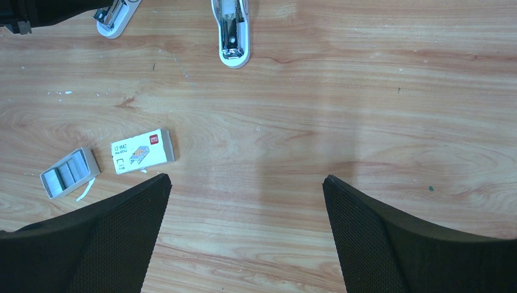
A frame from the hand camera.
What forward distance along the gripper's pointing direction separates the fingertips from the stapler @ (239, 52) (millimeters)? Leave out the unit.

127

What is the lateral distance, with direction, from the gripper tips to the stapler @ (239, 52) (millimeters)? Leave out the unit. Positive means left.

+9

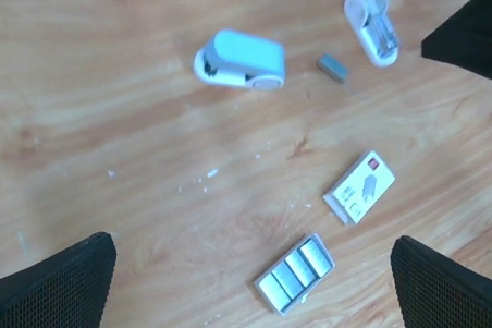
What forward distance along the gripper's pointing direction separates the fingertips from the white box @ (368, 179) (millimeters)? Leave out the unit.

159

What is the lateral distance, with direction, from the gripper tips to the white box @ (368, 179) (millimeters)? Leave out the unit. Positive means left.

-88

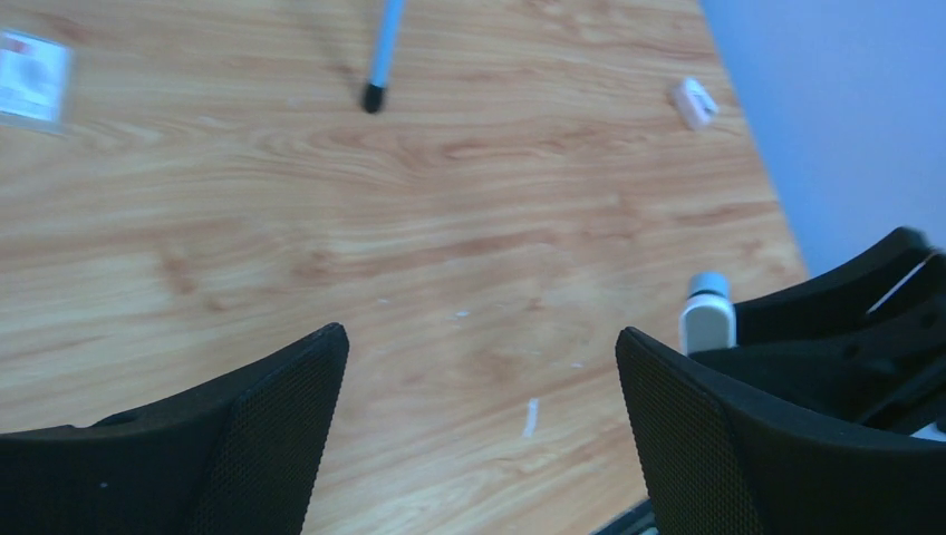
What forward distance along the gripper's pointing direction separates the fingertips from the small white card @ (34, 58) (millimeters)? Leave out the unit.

201

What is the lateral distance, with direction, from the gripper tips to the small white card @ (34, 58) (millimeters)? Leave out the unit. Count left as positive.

+277

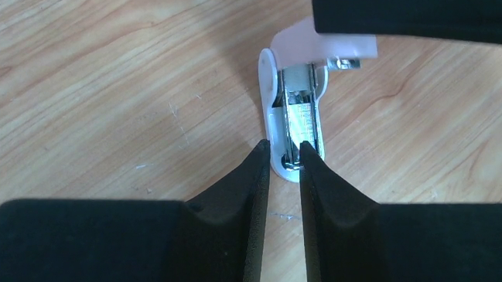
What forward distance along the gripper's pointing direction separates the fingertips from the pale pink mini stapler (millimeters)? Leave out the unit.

20

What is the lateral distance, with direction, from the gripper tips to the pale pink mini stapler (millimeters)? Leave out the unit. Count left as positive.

-8

